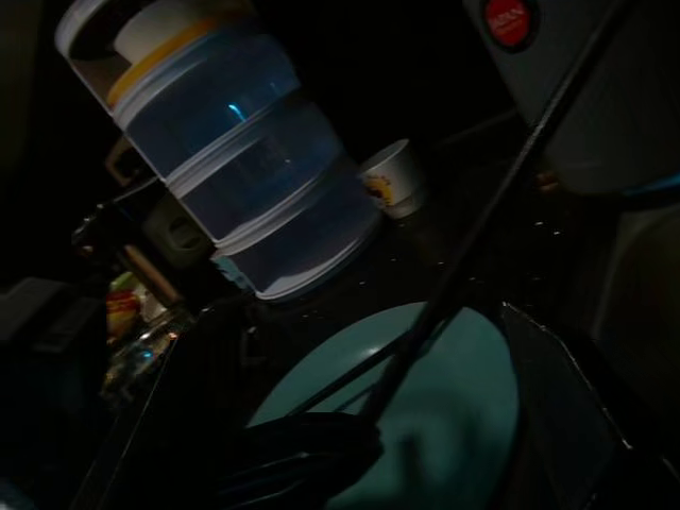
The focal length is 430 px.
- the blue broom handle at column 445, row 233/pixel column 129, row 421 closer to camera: not found
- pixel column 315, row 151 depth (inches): 22.3
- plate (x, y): column 456, row 404
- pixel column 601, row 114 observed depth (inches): 12.1
